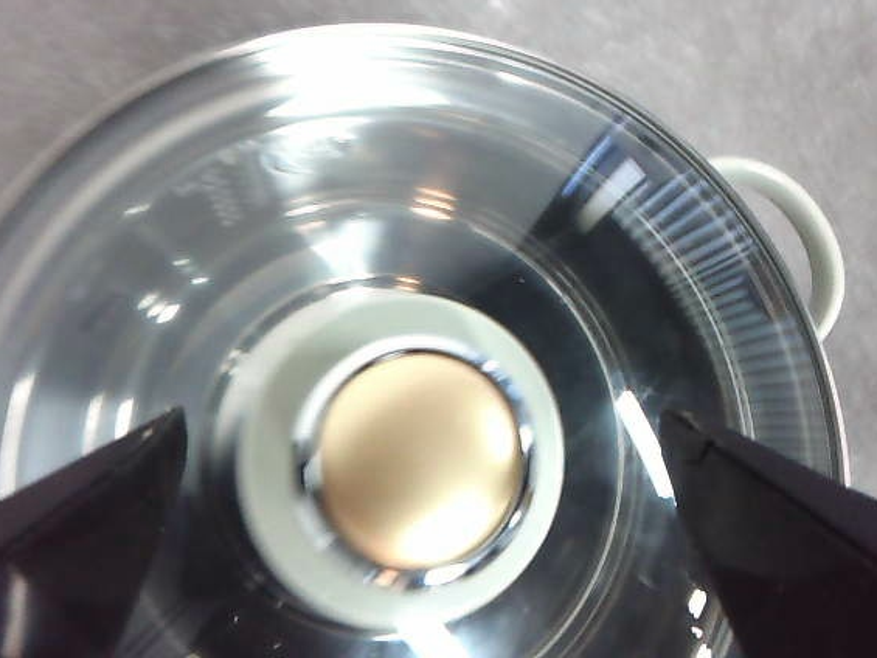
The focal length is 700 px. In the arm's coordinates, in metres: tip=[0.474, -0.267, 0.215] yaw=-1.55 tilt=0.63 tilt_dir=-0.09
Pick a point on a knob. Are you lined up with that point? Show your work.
Knob: pixel (410, 464)
Going straight down, the gripper lands at: (422, 430)
Error right in the picture ≈ -0.002 m
Error up in the picture ≈ -0.006 m
Picture right, in the arm's axes = (cos(yaw), sin(yaw)) = (cos(-1.55), sin(-1.55)) = (0.021, -1.000)
Picture up, in the arm's axes = (-sin(yaw), cos(yaw)) = (1.000, 0.021)
Move = error right × picture right + error up × picture up = -0.002 × (0.021, -1.000) + (-0.006) × (1.000, 0.021) = (-0.006, 0.002) m
Target = tip + move = (0.474, -0.267) + (-0.006, 0.002) = (0.468, -0.265) m
Distance to move = √((-0.006)² + 0.002²) = 0.006 m
Lined up (within 0.02 m)? 0.006 < 0.02, so yes
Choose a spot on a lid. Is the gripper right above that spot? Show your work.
Lid: pixel (382, 303)
Going straight down, the gripper lands at: (422, 430)
Error right in the picture ≈ -0.007 m
Error up in the picture ≈ 0.030 m
Picture right, in the arm's axes = (cos(yaw), sin(yaw)) = (cos(-1.55), sin(-1.55)) = (0.021, -1.000)
Picture up, in the arm's axes = (-sin(yaw), cos(yaw)) = (1.000, 0.021)
Move = error right × picture right + error up × picture up = -0.007 × (0.021, -1.000) + 0.030 × (1.000, 0.021) = (0.030, 0.008) m
Target = tip + move = (0.474, -0.267) + (0.030, 0.008) = (0.504, -0.259) m
Distance to move = √(0.030² + 0.008²) = 0.031 m
Lined up (within 0.02 m)? 0.031 ≥ 0.02, so no
